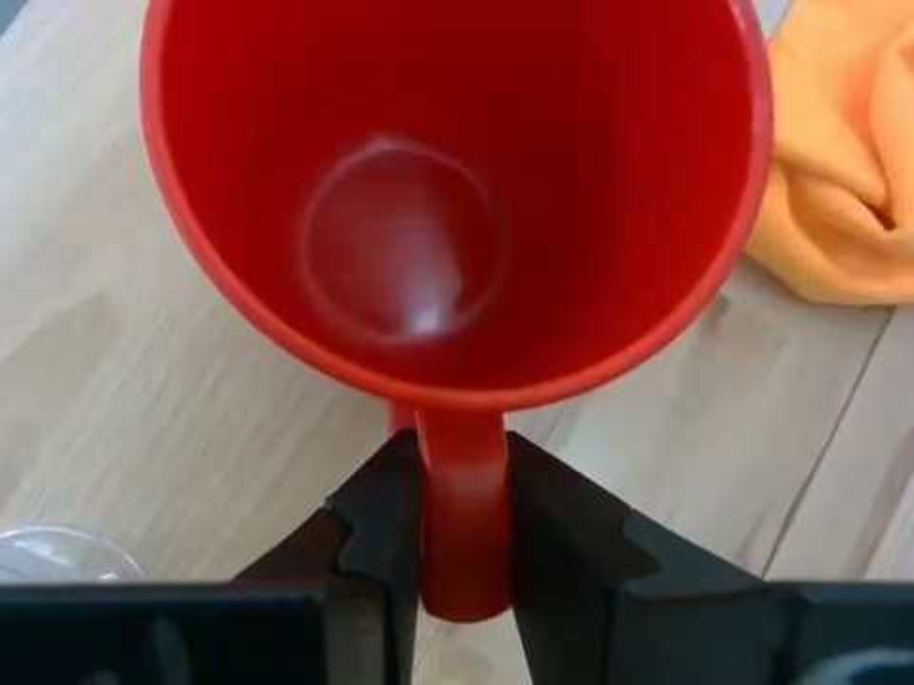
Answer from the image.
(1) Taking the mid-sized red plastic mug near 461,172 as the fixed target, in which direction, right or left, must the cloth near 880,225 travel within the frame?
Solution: left
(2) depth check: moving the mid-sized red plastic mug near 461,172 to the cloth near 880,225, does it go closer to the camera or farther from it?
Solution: farther
